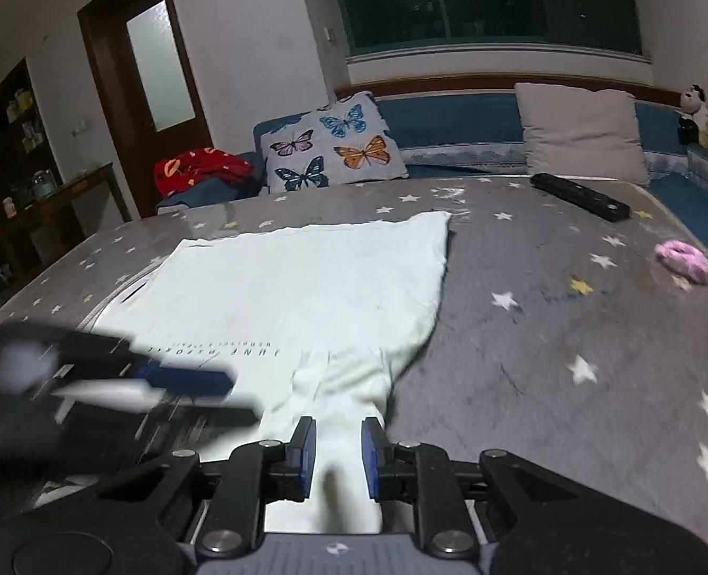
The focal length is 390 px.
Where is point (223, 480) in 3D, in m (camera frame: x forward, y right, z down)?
(0.072, -0.027, 0.040)

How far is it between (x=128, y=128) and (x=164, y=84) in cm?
42.6

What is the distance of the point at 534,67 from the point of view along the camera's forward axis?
1970mm

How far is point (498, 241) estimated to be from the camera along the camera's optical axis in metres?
0.393

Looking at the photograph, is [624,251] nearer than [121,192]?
Yes

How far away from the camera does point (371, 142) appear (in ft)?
5.455

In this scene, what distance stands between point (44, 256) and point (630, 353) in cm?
502.3

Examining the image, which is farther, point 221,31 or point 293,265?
point 221,31

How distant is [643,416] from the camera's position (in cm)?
17.8

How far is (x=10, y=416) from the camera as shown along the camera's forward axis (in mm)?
99

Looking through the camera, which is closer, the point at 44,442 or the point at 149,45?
the point at 44,442

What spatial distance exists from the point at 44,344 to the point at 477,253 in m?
0.365

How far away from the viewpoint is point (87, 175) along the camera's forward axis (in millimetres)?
2263

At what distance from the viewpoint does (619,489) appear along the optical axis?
146 mm

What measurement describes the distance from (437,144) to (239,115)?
1.156m

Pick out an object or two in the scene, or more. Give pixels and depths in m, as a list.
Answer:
- butterfly cushion (332, 148): 1.672 m
- black remote (584, 197): 0.436 m
- grey pillow (580, 124): 1.415 m

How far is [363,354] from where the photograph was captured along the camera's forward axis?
25.2cm

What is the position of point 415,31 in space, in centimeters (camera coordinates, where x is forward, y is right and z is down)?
(219.1, 41.8, -171.3)
